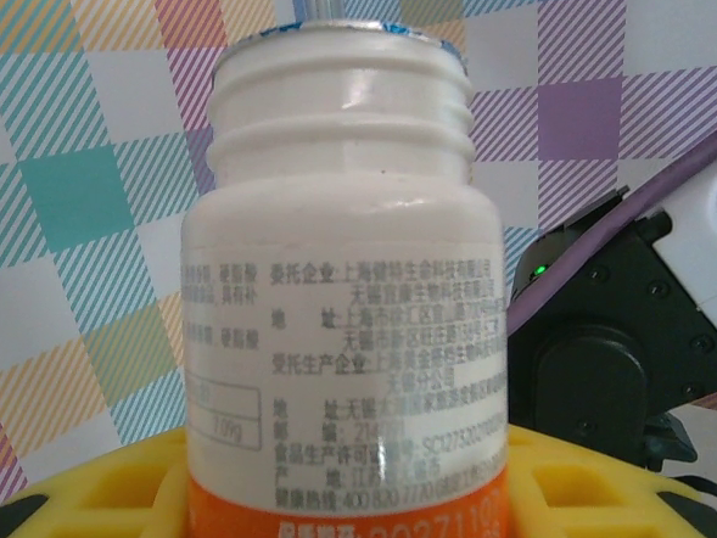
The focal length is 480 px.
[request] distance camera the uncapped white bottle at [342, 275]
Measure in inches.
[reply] 2.0 inches
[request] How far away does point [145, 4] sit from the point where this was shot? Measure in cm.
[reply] 48.7 centimetres
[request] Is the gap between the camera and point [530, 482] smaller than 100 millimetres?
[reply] Yes
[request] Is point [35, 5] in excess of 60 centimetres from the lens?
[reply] No
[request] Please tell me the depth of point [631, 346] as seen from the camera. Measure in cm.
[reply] 15.1 centimetres
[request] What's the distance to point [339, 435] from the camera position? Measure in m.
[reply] 0.051 metres
